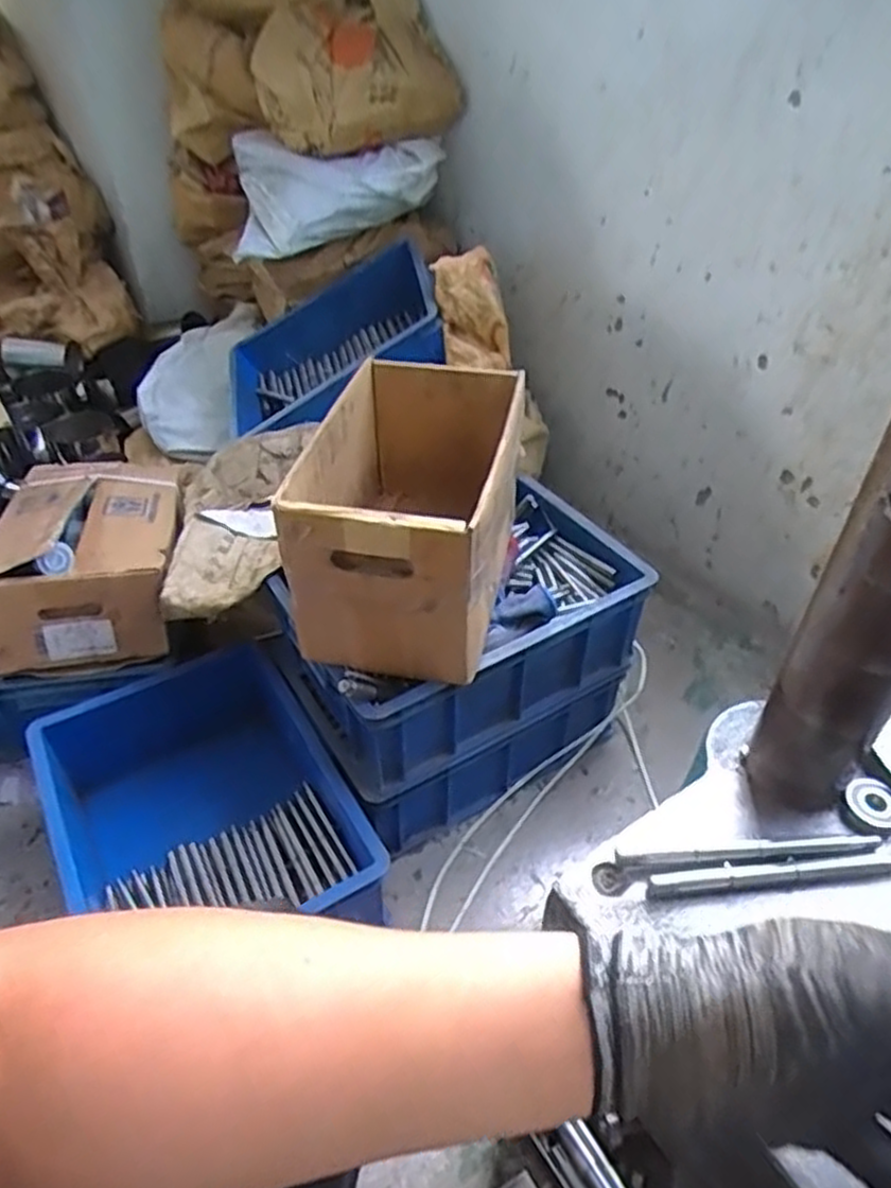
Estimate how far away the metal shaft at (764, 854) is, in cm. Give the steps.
Edges: (614, 864), (879, 844)
True span ≈ 16.2 cm
Span in the image = √((879 − 614)² + (864 − 844)²) = 266 px
Focal length ≈ 760 px
Distance = focal length × true span ÷ span in the image = 760 × 16.2 ÷ 266 = 46.3 cm
